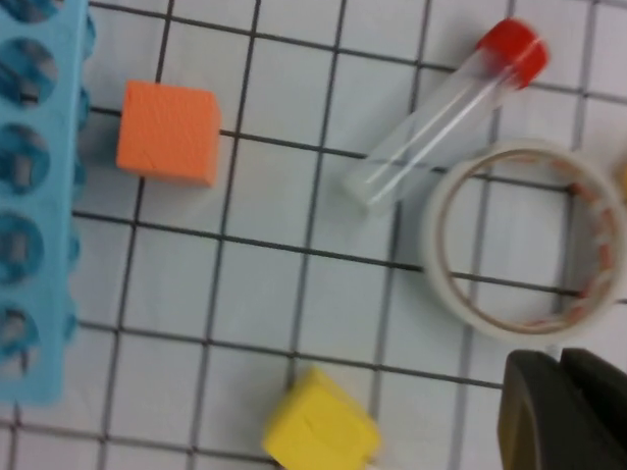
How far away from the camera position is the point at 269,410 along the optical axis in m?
0.286

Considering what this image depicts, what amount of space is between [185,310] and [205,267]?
2.2 centimetres

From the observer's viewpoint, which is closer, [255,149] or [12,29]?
[12,29]

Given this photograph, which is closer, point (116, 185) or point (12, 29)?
point (12, 29)

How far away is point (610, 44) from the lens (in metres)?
0.300

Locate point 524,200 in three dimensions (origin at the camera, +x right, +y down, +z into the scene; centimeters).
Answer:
(10.0, -1.6, 29.4)

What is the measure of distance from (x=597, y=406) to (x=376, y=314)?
0.195 meters

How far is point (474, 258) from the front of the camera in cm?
29.2

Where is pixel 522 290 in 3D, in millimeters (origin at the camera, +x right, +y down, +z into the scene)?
(98, 26, 292)

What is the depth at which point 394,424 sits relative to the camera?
28.7 centimetres

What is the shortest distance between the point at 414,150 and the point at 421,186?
0.017m

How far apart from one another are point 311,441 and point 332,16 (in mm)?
196

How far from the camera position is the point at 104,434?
0.936 feet

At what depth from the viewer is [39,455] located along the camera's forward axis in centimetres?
28.5

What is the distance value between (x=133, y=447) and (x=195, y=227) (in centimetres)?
10.4

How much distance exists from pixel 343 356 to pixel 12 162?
16.7 cm

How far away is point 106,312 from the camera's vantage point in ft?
0.947

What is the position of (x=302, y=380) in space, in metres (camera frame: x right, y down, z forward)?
(-0.005, 0.065, 0.275)

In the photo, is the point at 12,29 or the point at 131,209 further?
the point at 131,209

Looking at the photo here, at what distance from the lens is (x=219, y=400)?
28.6cm

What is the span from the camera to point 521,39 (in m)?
0.273
